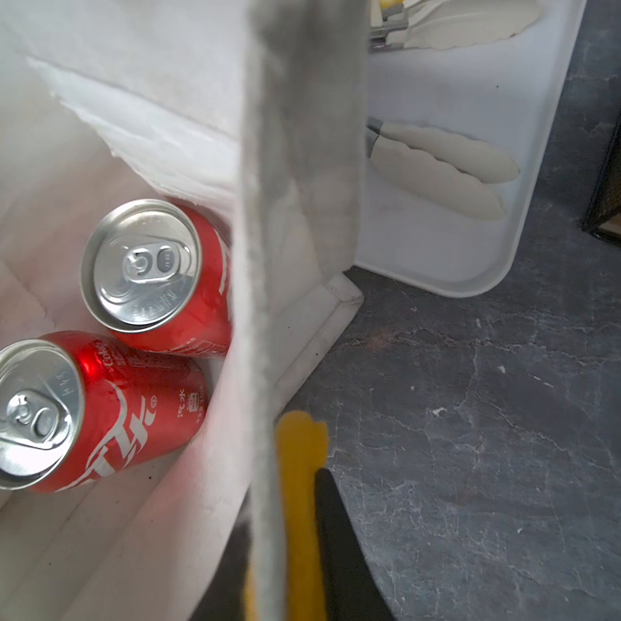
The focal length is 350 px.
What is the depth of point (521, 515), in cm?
20.5
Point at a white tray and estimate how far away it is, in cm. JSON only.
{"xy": [483, 91], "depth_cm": 25.8}
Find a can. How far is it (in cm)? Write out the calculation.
Pixel: (79, 406)
Opposite edges: (65, 331), (101, 477)
Apparent span = sqrt((101 - 65)**2 + (477 - 331)**2) = 150 px
Real span ~ 6.3 cm
Depth = focal length * real span / apparent span = 350 * 6.3 / 150 = 14.7 cm
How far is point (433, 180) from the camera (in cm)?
22.6
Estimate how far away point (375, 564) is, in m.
0.212
